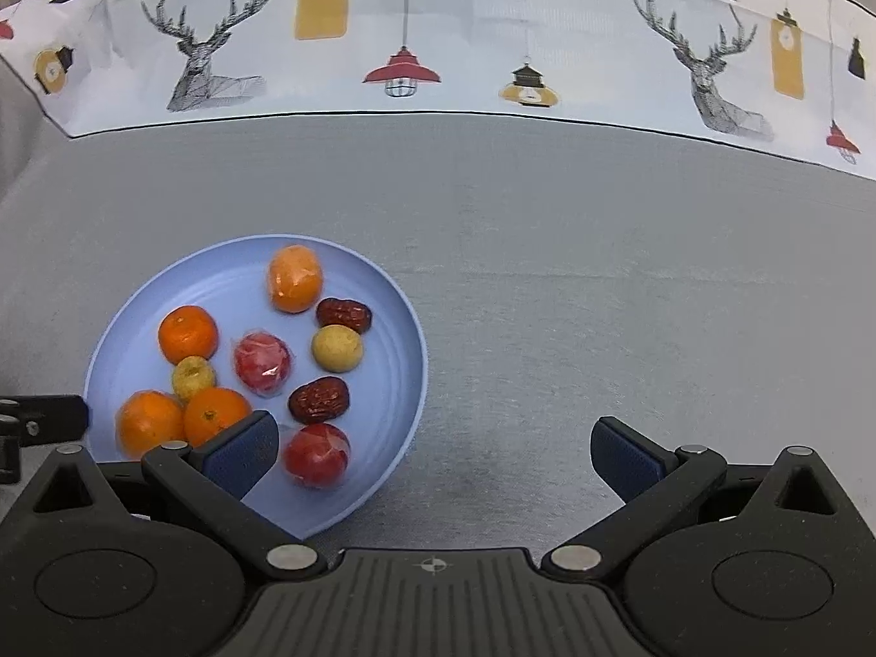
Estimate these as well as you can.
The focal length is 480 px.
Operator: How wide does the hand have to open to take the yellow round fruit near (337, 348)?
Robot: To grasp the yellow round fruit near (337, 348), the gripper must open about 2.8 centimeters.
Operator: What's the z-distance of the orange fruit near (187, 333) from the camera?
Robot: Relative to the camera, the orange fruit near (187, 333) sits at a depth of 24.6 centimeters.
Operator: Can you estimate how far the red fruit near (262, 360) is from the yellow round fruit near (337, 348)?
Robot: The estimated distance from the red fruit near (262, 360) to the yellow round fruit near (337, 348) is 4.0 centimeters.
